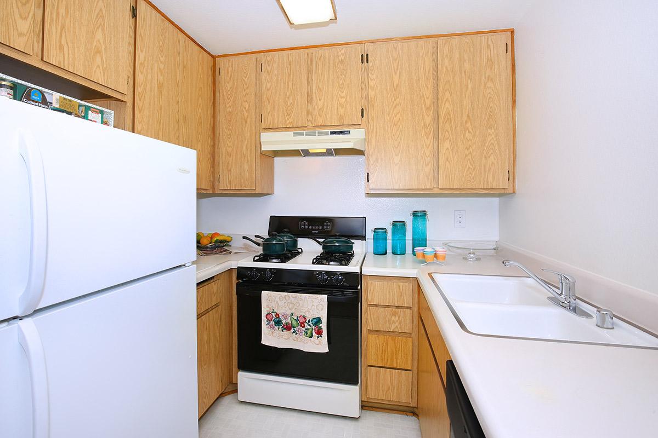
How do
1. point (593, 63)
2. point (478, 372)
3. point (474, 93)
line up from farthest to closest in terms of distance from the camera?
point (474, 93), point (593, 63), point (478, 372)

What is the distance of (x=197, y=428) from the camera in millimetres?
1272

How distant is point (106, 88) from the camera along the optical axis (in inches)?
52.4

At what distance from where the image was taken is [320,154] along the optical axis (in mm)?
2238

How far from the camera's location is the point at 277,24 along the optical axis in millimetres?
1783

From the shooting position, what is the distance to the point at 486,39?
1842 millimetres

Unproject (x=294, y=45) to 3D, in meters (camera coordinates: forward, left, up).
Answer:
(2.04, 0.24, 1.21)

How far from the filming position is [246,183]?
7.03ft

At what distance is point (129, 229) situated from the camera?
907mm

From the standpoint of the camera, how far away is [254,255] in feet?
6.95

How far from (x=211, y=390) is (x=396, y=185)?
5.56 feet

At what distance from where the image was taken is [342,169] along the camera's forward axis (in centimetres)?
230

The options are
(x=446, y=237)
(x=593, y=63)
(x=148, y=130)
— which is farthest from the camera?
(x=446, y=237)

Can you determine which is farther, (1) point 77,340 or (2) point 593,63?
(2) point 593,63

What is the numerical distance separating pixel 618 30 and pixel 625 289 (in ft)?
2.76

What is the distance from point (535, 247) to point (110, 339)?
1875 mm

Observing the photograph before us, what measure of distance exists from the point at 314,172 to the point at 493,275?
56.9 inches

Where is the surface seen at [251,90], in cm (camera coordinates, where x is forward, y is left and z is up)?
(211, 55, 93)

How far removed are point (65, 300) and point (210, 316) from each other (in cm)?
103

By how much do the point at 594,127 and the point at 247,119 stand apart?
1917mm

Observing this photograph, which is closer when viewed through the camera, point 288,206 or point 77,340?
point 77,340

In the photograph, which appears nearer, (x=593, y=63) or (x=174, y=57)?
(x=593, y=63)

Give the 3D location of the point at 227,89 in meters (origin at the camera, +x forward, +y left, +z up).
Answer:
(2.14, 0.74, 0.95)
